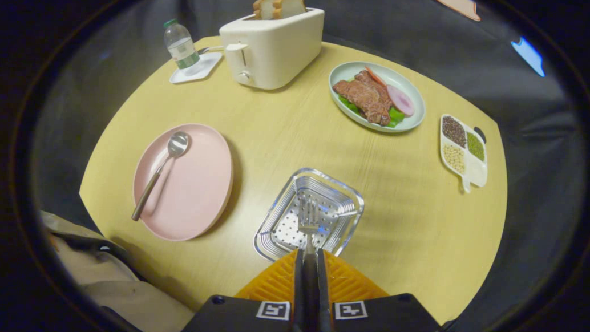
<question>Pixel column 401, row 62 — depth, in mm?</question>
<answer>452</answer>
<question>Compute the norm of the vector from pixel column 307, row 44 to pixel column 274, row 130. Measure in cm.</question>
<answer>23</answer>
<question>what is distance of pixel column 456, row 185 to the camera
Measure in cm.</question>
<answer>26</answer>
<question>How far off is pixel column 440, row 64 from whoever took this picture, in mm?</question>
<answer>360</answer>
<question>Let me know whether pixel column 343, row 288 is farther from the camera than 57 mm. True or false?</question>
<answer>True.</answer>
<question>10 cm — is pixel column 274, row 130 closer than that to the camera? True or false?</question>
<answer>False.</answer>
